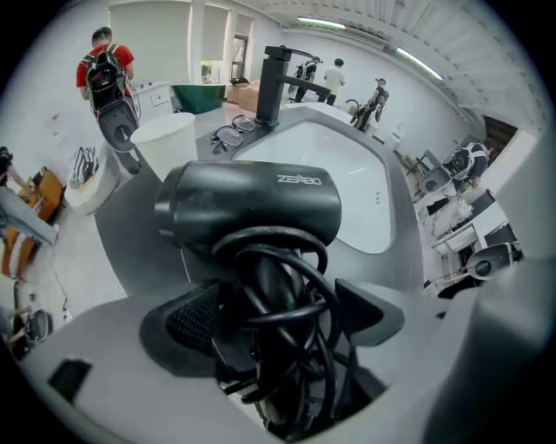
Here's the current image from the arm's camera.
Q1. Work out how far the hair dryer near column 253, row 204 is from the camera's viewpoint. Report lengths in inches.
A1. 3.2 in.

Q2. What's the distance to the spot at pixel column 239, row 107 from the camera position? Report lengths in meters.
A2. 2.377 m.

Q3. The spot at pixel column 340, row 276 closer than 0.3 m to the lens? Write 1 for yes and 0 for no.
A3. 1

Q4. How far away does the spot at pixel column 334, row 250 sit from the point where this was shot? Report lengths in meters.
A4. 0.148 m.

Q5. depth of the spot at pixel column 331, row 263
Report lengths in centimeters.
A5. 13.8 cm.

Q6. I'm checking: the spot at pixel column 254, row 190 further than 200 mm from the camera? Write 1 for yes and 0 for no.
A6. 0

